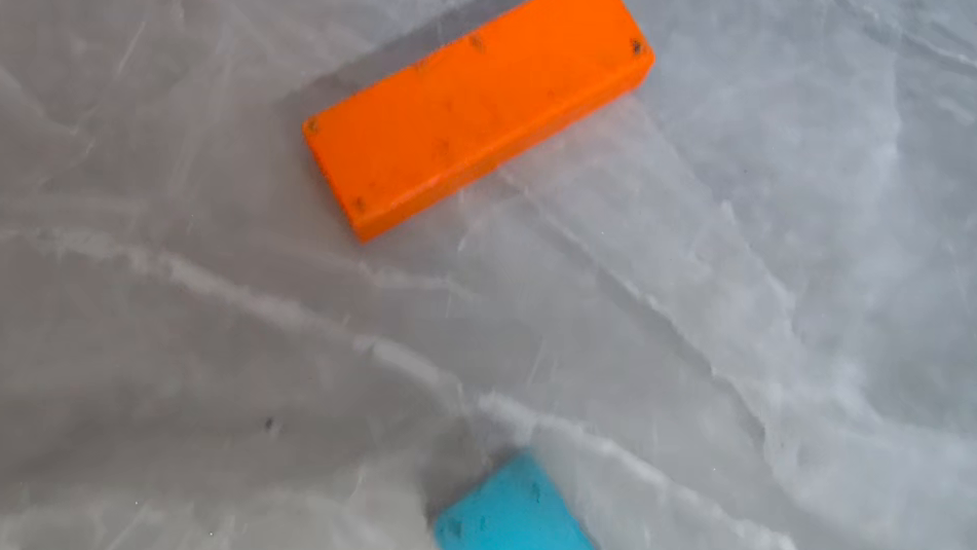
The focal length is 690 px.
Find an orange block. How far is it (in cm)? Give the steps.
Position in the image: (452, 115)
Edges: (329, 184), (631, 17)
Size in the image = √((631 - 329)² + (184 - 17)²) = 345 px
Real size ≈ 8.8 cm
Distance = focal length × real size / size in the image = 690 × 8.8 / 345 = 17.6 cm
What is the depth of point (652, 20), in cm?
19.6
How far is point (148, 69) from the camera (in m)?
0.18
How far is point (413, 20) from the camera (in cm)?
19.1
